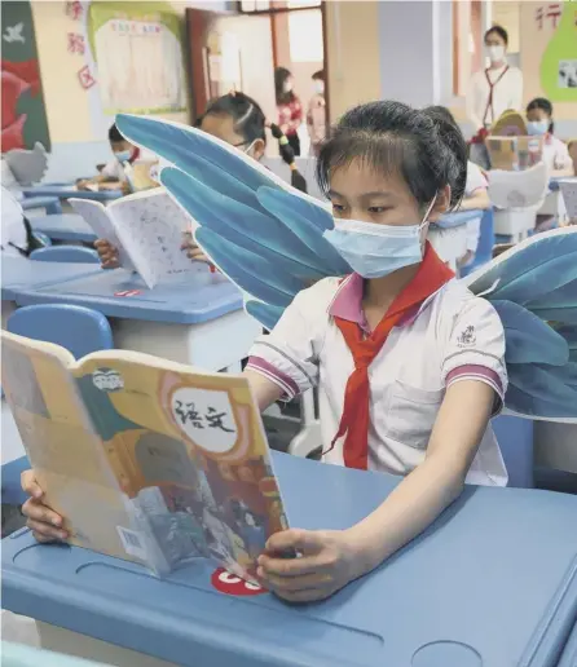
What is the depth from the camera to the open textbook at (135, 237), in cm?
218.8
